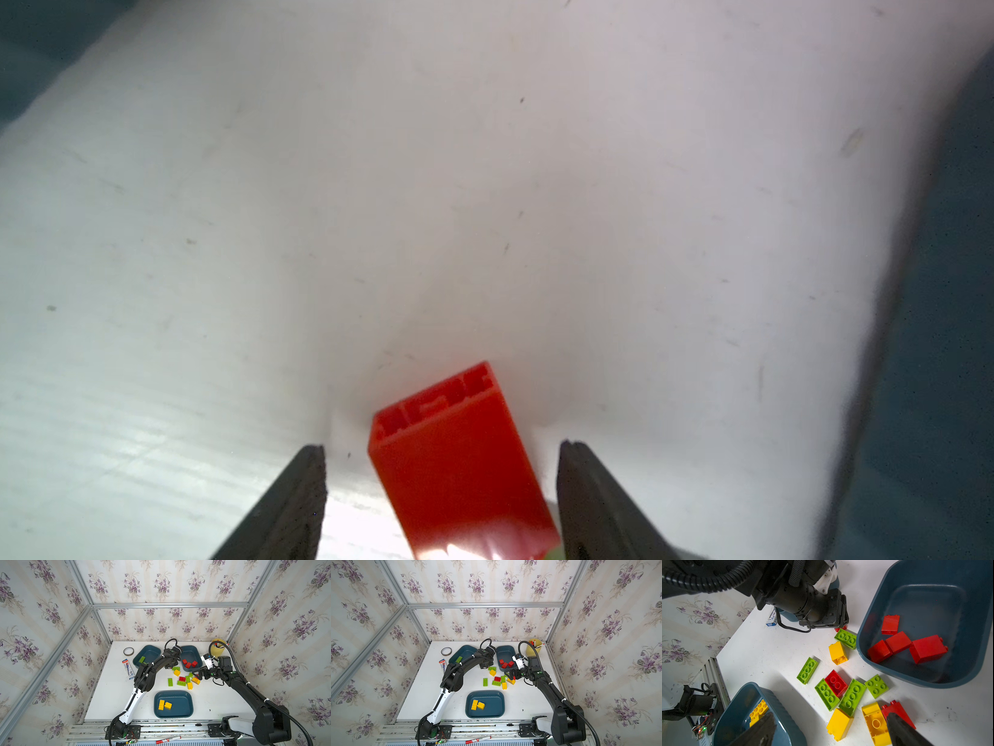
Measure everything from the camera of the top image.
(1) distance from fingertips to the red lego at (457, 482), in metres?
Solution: Measured at the fingertips, my distance to the red lego at (457, 482) is 0.004 metres.
